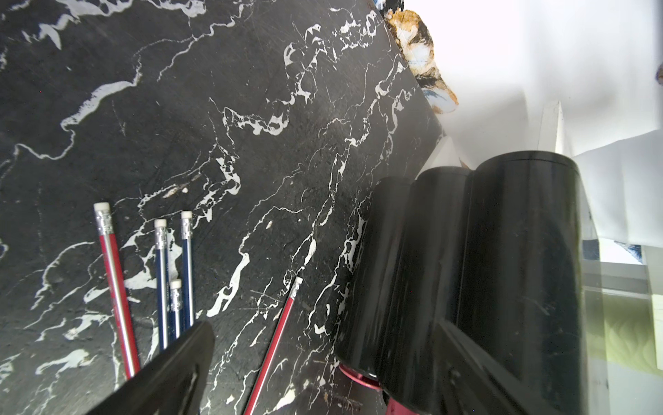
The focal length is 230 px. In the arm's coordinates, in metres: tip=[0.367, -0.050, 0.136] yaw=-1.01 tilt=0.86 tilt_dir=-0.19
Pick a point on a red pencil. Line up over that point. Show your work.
Red pencil: at (102, 208)
Where the gripper would land: (230, 284)
Error right in the image ≈ -0.082 m
Error up in the image ≈ 0.054 m
Image right, in the arm's axes = (cos(yaw), sin(yaw)) = (cos(-1.01), sin(-1.01)) = (0.532, -0.847)
Image up, in the arm's axes = (-sin(yaw), cos(yaw)) = (0.847, 0.532)
Move = error right · image right + error up · image up = -0.082 · (0.532, -0.847) + 0.054 · (0.847, 0.532) = (0.002, 0.098) m
Target = tip + move = (0.367, -0.050) + (0.002, 0.098) = (0.369, 0.048) m
Length of the move = √(0.002² + 0.098²) = 0.098 m
Lined up before moving (within 0.02 m)? 0.098 ≥ 0.02, so no
